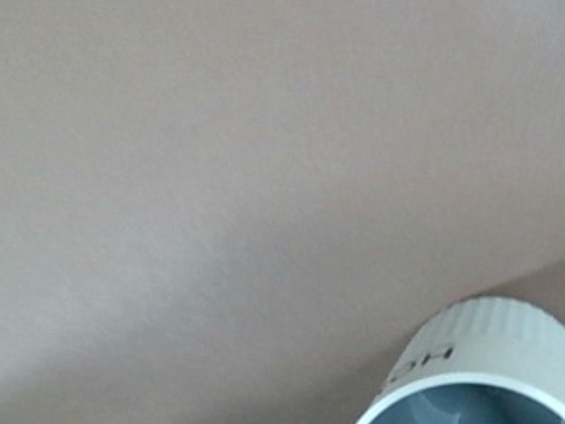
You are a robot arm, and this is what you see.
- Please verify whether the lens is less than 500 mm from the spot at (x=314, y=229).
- yes
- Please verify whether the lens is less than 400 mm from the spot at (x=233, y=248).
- yes
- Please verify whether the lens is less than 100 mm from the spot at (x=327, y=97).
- no
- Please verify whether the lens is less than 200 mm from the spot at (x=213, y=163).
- no
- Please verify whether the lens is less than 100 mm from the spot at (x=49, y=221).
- no
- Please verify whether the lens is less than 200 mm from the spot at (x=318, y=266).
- no
